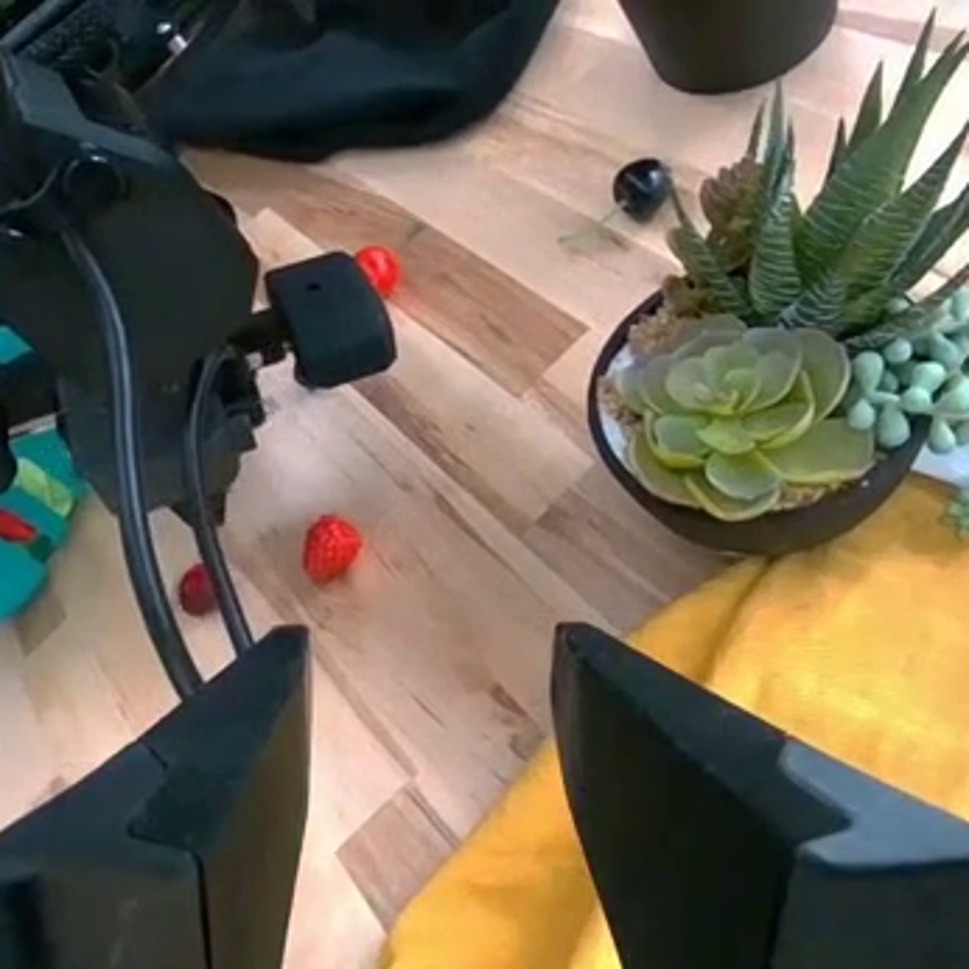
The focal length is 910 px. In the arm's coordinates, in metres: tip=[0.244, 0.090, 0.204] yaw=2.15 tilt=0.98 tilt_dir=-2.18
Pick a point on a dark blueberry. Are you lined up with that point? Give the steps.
Dark blueberry: pixel (639, 183)
Where the gripper would land if it went straight down: (740, 882)
Gap right in the picture ≈ 0.018 m (as if seen from straight overhead; perspective puts the point's pixel left of the landing spot)
Gap up in the picture ≈ 0.279 m
Picture right, in the arm's axes = (cos(yaw), sin(yaw)) = (cos(2.15), sin(2.15)) = (-0.547, 0.837)
Picture up, in the arm's axes = (-sin(yaw), cos(yaw)) = (-0.837, -0.547)
Move = gap right × picture right + gap up × picture up = 0.018 × (-0.547, 0.837) + 0.279 × (-0.837, -0.547) = (-0.243, -0.138) m
New position = tip + move = (0.244, 0.090) + (-0.243, -0.138) = (0.001, -0.048) m
Length of the move = √((-0.243)² + (-0.138)²) = 0.279 m
Lined up (within 0.02 m)? 0.279 ≥ 0.02, so no
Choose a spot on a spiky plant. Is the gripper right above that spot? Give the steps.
Spiky plant: pixel (821, 267)
Where the gripper would land if it went straight down: (740, 882)
Gap right in the picture ≈ 0.065 m
Gap up in the picture ≈ 0.147 m
Picture right, in the arm's axes = (cos(yaw), sin(yaw)) = (cos(2.15), sin(2.15)) = (-0.547, 0.837)
Picture up, in the arm's axes = (-sin(yaw), cos(yaw)) = (-0.837, -0.547)
Move = gap right × picture right + gap up × picture up = 0.065 × (-0.547, 0.837) + 0.147 × (-0.837, -0.547) = (-0.159, -0.026) m
New position = tip + move = (0.244, 0.090) + (-0.159, -0.026) = (0.085, 0.064) m
Length of the move = √((-0.159)² + (-0.026)²) = 0.161 m
Lined up (within 0.02 m)? 0.161 ≥ 0.02, so no
